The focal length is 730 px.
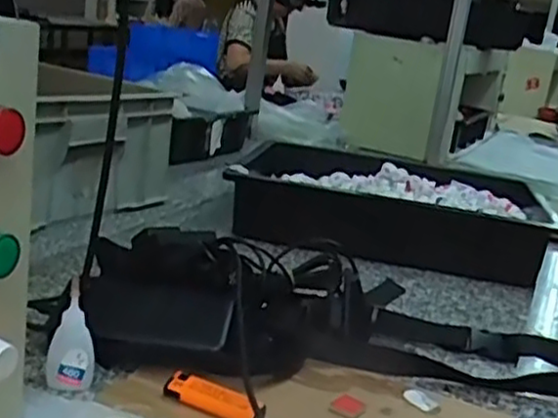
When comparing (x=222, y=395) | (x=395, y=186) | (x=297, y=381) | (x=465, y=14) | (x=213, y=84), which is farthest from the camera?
(x=213, y=84)

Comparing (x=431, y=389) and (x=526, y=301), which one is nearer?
(x=431, y=389)

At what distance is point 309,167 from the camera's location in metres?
1.251

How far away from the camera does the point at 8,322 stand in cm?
47.5

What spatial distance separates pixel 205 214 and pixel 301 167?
213 mm

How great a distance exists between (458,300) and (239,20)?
2.209m

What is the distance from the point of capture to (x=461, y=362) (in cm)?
72.4

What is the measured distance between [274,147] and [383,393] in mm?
706

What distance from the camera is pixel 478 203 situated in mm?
1121

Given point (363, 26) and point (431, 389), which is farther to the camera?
point (363, 26)

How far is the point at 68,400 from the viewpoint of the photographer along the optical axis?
0.565m

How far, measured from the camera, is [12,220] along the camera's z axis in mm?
463

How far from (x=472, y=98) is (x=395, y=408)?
6.088 ft

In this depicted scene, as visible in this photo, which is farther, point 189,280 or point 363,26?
point 363,26

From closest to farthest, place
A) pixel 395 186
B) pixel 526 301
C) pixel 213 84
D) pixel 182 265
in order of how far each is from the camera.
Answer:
pixel 182 265
pixel 526 301
pixel 395 186
pixel 213 84

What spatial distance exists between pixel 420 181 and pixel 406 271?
192 millimetres

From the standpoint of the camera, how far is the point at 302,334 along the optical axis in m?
0.663

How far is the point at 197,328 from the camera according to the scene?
0.637 metres

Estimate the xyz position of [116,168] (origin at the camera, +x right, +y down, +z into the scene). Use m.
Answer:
(-0.223, -0.056, 1.010)

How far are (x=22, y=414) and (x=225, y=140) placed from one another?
41.77 inches

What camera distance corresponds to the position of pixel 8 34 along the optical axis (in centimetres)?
42.9

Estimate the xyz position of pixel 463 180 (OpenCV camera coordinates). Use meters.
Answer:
(0.313, -0.049, 1.223)

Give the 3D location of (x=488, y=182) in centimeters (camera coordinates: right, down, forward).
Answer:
(33.7, -4.3, 116.0)
